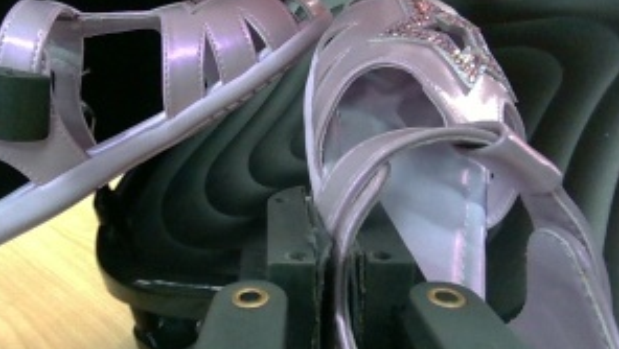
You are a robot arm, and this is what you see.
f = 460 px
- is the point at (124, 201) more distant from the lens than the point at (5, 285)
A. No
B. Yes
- A
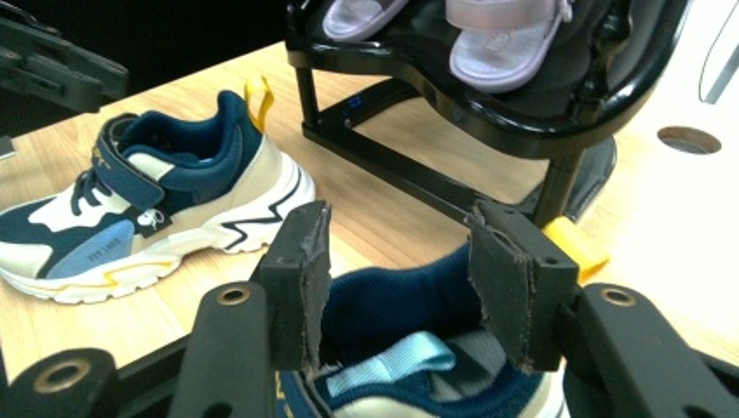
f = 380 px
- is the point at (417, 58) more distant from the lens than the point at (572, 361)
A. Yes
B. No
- A
